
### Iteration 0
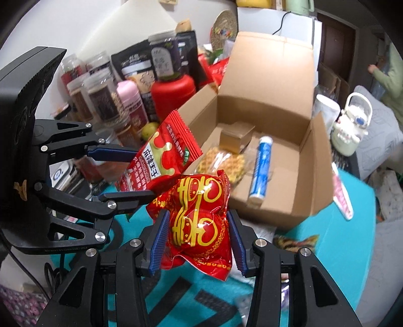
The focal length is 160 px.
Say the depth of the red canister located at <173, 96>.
Roughly 28.5cm.
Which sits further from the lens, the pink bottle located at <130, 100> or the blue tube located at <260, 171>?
The pink bottle.
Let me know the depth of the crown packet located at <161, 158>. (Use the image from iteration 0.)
Roughly 13.1cm.
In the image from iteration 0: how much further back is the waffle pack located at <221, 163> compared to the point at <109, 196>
Roughly 18.5cm.

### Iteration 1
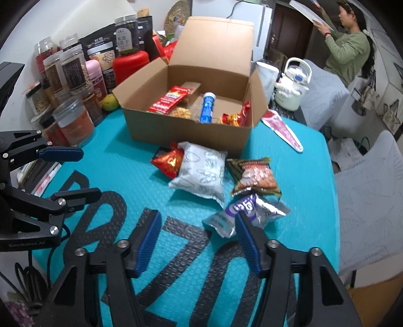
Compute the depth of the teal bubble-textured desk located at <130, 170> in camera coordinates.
Roughly 26.6cm.
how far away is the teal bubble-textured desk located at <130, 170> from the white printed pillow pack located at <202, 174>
Roughly 13.7cm.
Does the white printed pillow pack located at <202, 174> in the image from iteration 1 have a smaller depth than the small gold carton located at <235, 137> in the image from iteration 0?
Yes.
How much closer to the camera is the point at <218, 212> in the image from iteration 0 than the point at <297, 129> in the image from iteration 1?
25.2cm.
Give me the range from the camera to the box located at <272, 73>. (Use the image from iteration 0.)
Roughly 28.5cm.
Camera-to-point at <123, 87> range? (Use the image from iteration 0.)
Roughly 30.5cm.
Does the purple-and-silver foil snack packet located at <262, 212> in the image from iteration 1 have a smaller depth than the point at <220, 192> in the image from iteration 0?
No.
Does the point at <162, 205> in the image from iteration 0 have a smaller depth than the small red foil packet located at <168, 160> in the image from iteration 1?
Yes.
